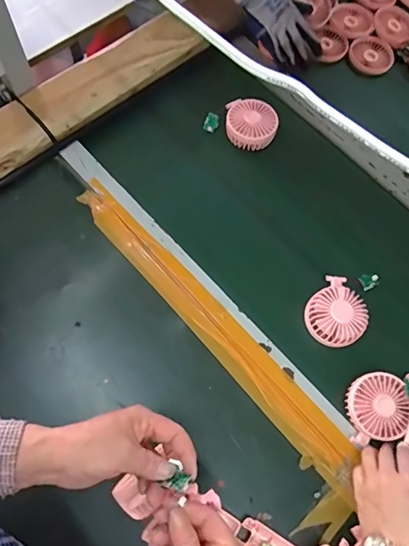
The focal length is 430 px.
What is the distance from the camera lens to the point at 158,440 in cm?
38.9

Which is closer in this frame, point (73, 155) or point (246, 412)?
point (246, 412)

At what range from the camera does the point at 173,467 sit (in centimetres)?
38.6

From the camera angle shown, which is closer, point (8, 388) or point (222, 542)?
point (222, 542)

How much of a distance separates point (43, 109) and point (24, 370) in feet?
1.392

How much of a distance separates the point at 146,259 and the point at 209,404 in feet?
0.790

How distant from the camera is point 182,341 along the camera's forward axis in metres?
0.646

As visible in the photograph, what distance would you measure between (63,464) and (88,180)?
494mm

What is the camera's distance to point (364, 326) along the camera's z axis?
0.644m

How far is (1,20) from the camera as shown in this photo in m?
0.671

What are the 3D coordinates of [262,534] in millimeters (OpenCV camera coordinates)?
(75, 341, 565)

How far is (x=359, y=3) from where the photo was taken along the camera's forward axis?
927 mm

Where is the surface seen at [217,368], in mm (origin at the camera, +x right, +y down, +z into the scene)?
(20, 142, 645)

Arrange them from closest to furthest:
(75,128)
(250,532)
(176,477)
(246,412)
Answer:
(176,477), (250,532), (246,412), (75,128)

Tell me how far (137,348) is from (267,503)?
27.7 cm

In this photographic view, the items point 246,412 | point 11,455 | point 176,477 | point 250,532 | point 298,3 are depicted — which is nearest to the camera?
point 11,455

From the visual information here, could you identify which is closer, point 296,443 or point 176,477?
point 176,477

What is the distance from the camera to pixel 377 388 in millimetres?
609

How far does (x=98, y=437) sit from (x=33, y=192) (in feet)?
1.631

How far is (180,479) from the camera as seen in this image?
0.383 m

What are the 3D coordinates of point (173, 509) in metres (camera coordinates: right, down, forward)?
(-0.027, 0.205, 0.377)

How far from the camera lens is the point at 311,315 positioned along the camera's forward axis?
65.1 centimetres

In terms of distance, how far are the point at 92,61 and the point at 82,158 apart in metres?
0.183
